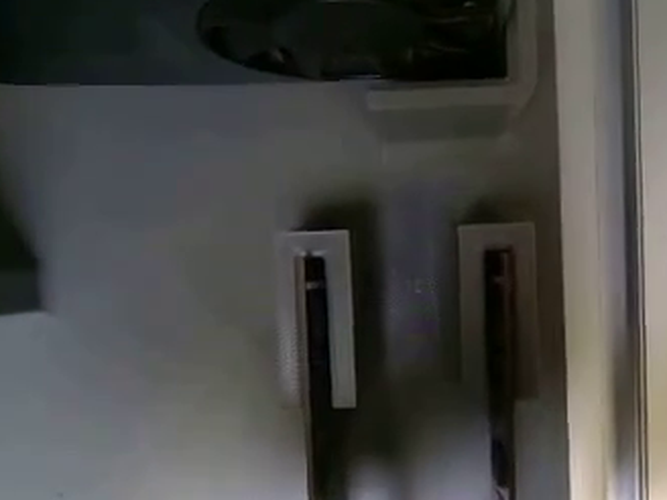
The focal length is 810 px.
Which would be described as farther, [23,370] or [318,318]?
[23,370]

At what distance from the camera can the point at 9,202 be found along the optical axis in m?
0.188

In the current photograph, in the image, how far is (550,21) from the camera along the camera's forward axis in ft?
0.582

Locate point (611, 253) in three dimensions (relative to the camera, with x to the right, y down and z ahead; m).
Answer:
(0.063, 0.001, 0.176)

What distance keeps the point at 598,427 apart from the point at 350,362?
0.063 meters

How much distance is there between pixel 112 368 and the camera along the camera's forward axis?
18.5cm

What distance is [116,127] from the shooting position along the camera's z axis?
0.608ft

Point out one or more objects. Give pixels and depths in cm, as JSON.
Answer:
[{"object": "grey parts holder", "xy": [133, 476], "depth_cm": 18.5}]

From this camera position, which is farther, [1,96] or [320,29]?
[1,96]

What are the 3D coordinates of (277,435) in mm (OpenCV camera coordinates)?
(-12, 42, 181)

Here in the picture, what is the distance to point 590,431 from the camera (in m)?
0.176

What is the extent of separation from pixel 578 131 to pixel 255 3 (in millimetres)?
86

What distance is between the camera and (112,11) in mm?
126

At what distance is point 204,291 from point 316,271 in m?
0.036

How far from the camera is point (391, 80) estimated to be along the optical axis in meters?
0.169

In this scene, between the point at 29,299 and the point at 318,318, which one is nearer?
the point at 318,318

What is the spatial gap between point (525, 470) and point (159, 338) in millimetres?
88

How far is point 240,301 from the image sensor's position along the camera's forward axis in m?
0.182
